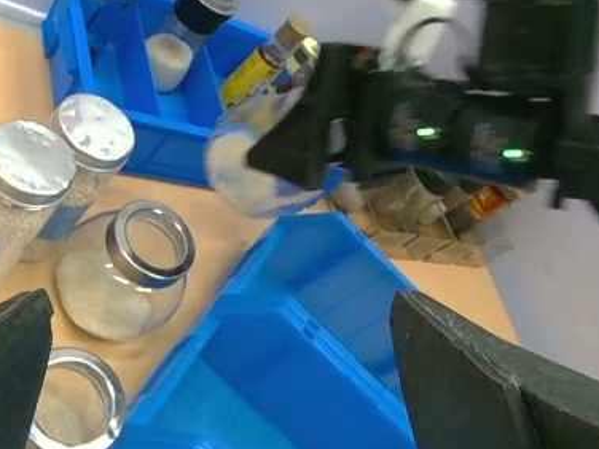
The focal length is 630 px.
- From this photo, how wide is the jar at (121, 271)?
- ~11.9cm
